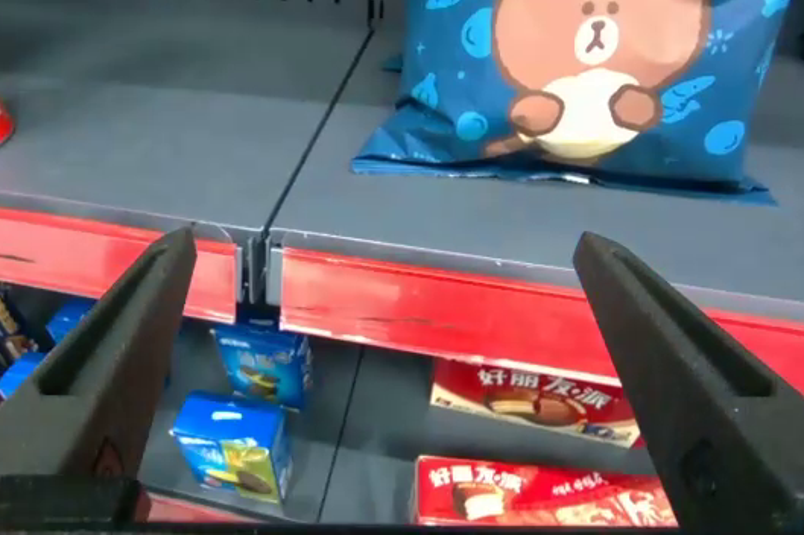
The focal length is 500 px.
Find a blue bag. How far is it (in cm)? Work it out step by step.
Pixel: (576, 84)
Opposite edges: (402, 76), (757, 91)
Size in the image = √((757 − 402)² + (91 − 76)²) = 355 px
Actual size ≈ 17.2 cm
Distance from the camera = focal length × actual size ÷ size in the image = 500 × 17.2 ÷ 355 = 24.2 cm
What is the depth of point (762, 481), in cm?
6.6
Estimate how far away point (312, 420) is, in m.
0.610
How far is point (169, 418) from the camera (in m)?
0.602
